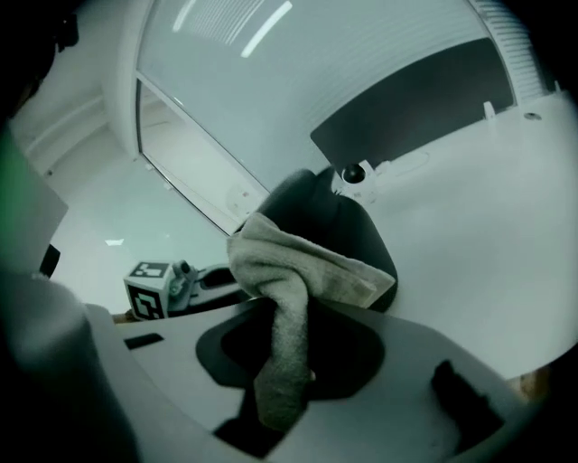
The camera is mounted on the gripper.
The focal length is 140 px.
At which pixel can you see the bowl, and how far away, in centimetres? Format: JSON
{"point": null, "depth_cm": null}
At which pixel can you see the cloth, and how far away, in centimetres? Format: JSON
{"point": [297, 270], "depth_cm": 9.4}
